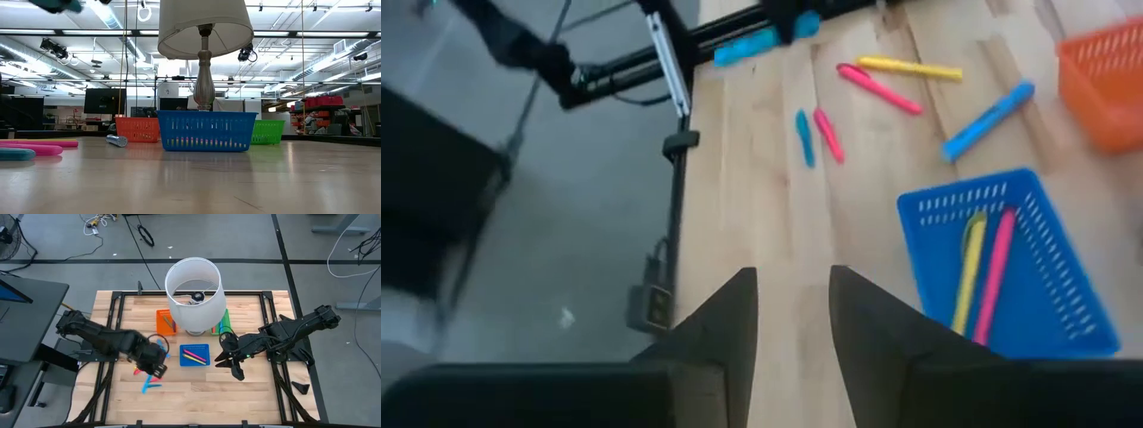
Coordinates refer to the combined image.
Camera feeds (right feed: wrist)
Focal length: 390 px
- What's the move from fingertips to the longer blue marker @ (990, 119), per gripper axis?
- Right 23.1 centimetres; up 1.1 centimetres; forward 31.5 centimetres
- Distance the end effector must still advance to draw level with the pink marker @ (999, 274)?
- Approx. 20.0 centimetres
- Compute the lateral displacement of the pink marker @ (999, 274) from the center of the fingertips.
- Right 20.0 centimetres
